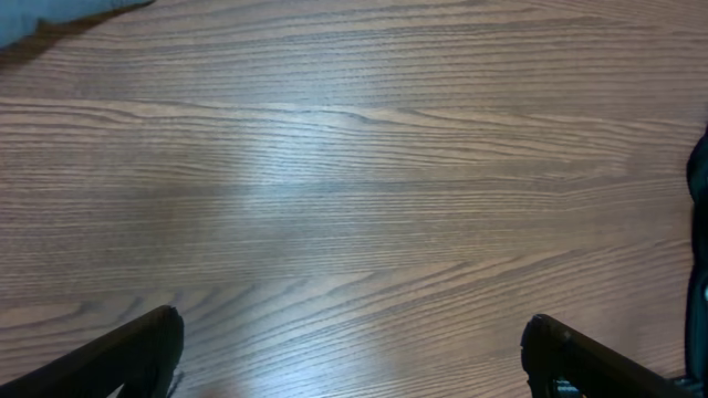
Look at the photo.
how should u move the fingers to reach the blue fabric near 20,18 (side, height, depth)
A) left: 209 millimeters, up: 76 millimeters and forward: 179 millimeters
B) right: 209 millimeters, up: 76 millimeters and forward: 179 millimeters
C) right: 209 millimeters, down: 76 millimeters and forward: 179 millimeters
D) left: 209 millimeters, down: 76 millimeters and forward: 179 millimeters
Answer:
A)
